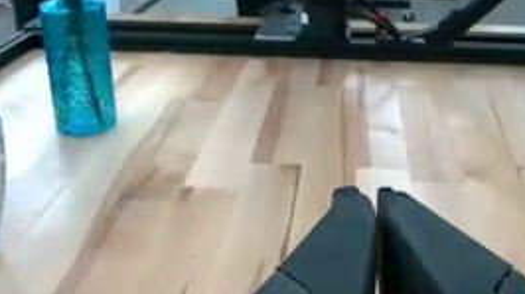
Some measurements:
The true length of the blue vase at (77,36), not its pixel size, is 0.113 meters.
The blue vase at (77,36) has a width of 0.051 meters.
The image puts the blue vase at (77,36) at a depth of 0.542 meters.
